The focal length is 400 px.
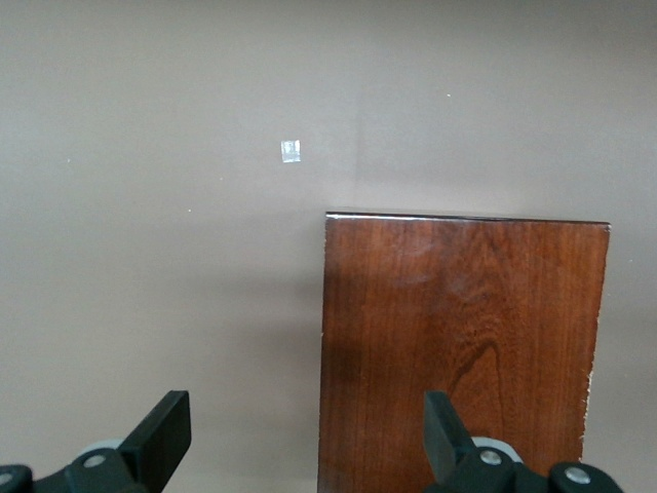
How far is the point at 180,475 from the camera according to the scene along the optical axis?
2.027 feet

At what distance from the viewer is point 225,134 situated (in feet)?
1.81

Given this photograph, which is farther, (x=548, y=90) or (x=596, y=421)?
(x=596, y=421)

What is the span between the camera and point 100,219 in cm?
56.9

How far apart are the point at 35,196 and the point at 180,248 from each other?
0.721 ft

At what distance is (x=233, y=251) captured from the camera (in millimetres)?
573

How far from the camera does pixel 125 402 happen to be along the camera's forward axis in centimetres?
60.4

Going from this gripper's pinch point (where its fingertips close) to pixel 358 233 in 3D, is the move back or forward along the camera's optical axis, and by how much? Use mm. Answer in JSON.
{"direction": "forward", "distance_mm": 193}

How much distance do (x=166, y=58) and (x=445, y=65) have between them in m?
0.38

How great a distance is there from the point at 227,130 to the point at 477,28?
36.6 cm

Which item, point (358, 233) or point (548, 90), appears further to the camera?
point (548, 90)

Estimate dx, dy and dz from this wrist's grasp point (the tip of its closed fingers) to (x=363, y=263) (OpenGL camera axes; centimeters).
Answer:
(3.9, 5.1, -19.6)

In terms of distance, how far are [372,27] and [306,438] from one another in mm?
600

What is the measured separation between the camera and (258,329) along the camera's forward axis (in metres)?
0.59

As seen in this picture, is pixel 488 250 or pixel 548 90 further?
pixel 548 90

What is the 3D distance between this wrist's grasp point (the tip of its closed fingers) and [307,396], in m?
0.46

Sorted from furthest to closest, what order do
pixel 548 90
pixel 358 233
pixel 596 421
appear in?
pixel 596 421
pixel 548 90
pixel 358 233

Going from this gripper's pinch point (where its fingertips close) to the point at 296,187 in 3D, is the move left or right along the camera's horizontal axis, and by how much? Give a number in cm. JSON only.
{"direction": "left", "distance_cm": 4.0}

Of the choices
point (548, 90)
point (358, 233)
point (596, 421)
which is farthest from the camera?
point (596, 421)

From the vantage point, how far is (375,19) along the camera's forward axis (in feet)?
1.74

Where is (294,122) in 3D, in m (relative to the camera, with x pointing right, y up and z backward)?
(-0.052, 0.177, -0.549)

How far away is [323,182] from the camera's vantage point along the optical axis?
1.834ft

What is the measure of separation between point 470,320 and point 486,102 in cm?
33.1

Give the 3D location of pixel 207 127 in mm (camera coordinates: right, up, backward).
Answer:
(-172, 171, -551)

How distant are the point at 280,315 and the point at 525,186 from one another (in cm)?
39.4

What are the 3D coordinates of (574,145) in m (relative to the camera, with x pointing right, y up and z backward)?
(0.337, 0.147, -0.547)

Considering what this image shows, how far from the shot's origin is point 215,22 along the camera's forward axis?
1.747ft
